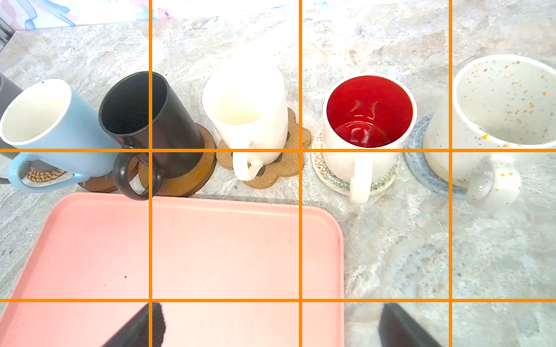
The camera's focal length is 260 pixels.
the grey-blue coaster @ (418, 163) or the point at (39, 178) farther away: The point at (39, 178).
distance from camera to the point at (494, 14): 387 mm.
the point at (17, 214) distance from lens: 369 mm.
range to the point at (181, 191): 333 mm.
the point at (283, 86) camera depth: 250 mm.
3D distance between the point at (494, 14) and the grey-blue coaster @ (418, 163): 269 mm.
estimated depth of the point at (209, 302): 282 mm.
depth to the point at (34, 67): 507 mm.
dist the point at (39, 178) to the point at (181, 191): 237 mm.
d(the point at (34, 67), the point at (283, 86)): 565 mm.
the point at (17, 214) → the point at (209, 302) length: 321 mm.
